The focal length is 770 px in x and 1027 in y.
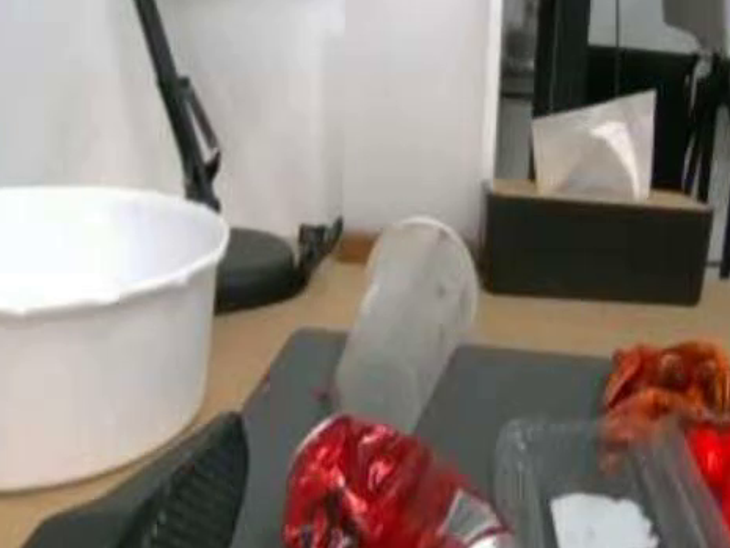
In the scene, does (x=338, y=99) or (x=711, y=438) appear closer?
(x=711, y=438)

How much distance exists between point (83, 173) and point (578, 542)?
0.733 m

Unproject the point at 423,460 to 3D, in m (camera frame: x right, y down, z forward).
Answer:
(0.030, 0.070, 0.381)

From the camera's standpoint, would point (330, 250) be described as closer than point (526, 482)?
No

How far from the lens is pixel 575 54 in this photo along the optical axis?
0.957 meters

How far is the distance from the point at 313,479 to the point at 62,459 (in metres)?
0.163

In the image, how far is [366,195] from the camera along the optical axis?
848mm

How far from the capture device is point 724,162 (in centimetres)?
254.0

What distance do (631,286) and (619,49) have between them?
2.096 m

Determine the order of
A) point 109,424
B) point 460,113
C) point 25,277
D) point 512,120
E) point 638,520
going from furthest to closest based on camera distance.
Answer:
1. point 512,120
2. point 460,113
3. point 25,277
4. point 109,424
5. point 638,520

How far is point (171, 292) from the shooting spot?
471 mm

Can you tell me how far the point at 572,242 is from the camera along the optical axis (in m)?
0.749

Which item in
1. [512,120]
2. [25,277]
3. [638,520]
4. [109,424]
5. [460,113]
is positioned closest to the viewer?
[638,520]

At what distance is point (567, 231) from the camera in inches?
29.41

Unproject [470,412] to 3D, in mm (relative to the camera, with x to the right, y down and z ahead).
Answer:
(77, 75, 550)

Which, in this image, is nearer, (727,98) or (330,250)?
(330,250)

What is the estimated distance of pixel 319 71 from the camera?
882 mm

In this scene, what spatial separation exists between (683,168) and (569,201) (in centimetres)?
181.1

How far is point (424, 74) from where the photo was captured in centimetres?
80.4

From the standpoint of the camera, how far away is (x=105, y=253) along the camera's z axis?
631 mm

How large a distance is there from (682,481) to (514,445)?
109 mm

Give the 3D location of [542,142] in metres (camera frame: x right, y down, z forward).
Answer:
(0.178, -0.099, 0.755)

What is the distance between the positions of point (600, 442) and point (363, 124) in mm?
430
